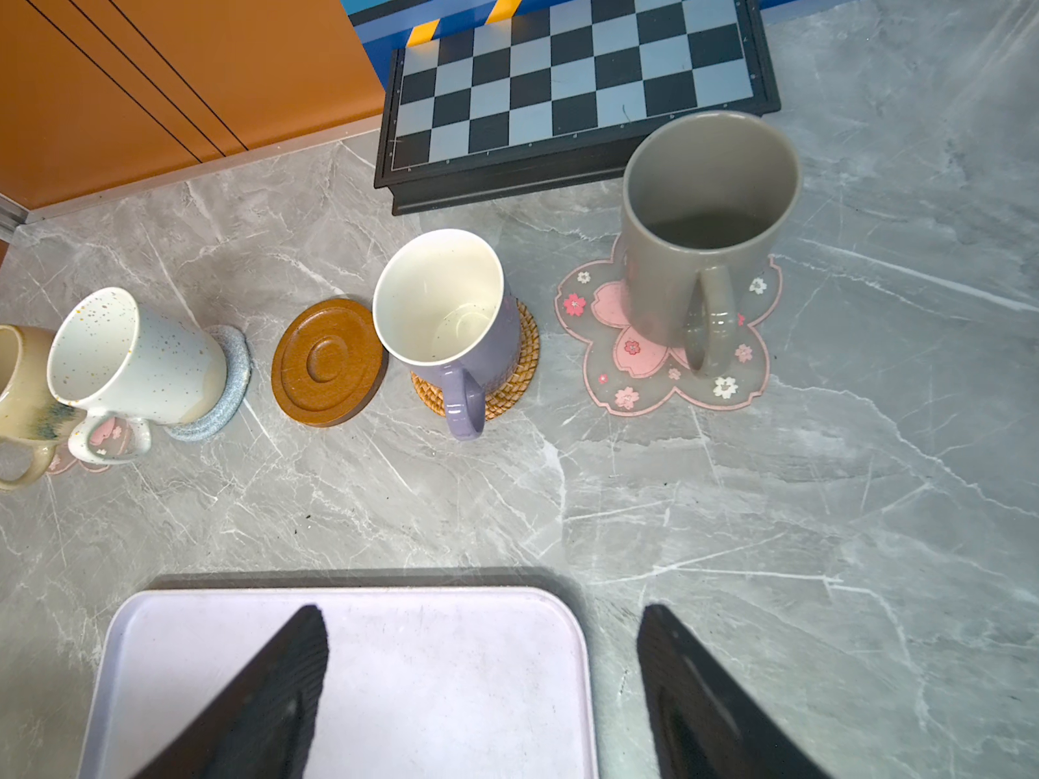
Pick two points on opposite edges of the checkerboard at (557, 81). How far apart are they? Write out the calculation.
True size ≈ 31.2 cm
Edges: (384, 121), (762, 34)
Size in the image = √((762 − 384)² + (121 − 34)²) = 388 px
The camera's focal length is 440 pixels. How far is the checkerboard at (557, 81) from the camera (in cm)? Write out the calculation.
Depth = focal length × true size ÷ size in the image = 440 × 31.2 ÷ 388 = 35.4 cm
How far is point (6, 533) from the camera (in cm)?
43.9
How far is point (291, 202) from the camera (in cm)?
46.8
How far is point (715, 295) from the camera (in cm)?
21.1
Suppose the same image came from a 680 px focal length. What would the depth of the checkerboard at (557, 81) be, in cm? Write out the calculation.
Depth = focal length × true size ÷ size in the image = 680 × 31.2 ÷ 388 = 54.7 cm
